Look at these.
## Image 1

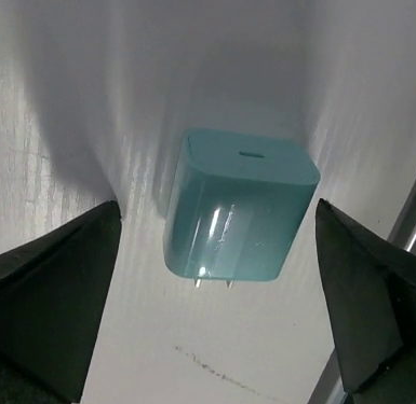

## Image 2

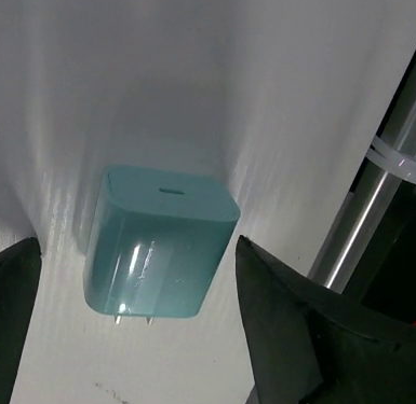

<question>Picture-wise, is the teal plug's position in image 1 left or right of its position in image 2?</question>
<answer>right</answer>
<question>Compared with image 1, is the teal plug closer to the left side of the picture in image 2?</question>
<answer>yes</answer>
